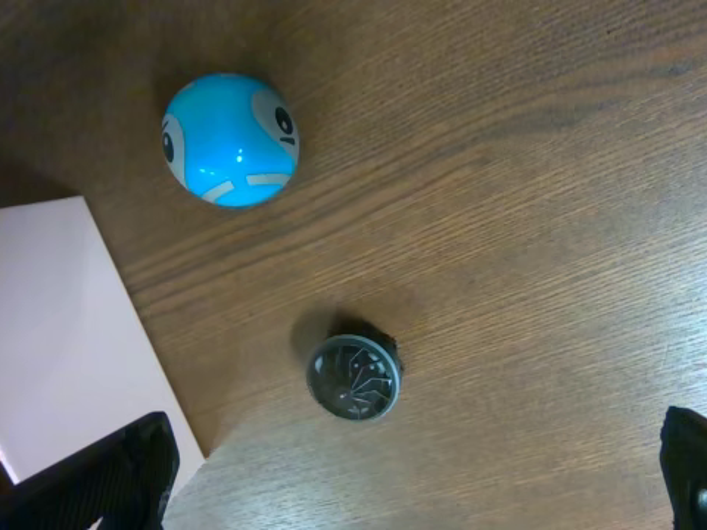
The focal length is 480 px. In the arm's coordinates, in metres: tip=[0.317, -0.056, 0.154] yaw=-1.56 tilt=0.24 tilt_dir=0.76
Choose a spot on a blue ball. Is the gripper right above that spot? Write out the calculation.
Blue ball: pixel (230, 142)
Spot straight below the gripper: (458, 251)
Gap right in the picture: about -0.093 m
Gap up in the picture: about 0.056 m
Picture right, in the arm's axes = (cos(yaw), sin(yaw)) = (cos(-1.56), sin(-1.56)) = (0.011, -1.000)
Picture up, in the arm's axes = (-sin(yaw), cos(yaw)) = (1.000, 0.011)
Move = gap right * picture right + gap up * picture up = -0.093 * (0.011, -1.000) + 0.056 * (1.000, 0.011) = (0.055, 0.094) m
Target = tip + move = (0.317, -0.056) + (0.055, 0.094) = (0.372, 0.038) m
Distance to move = sqrt(0.055^2 + 0.094^2) = 0.109 m
Lined up (within 0.02 m)? 0.109 >= 0.02, so no
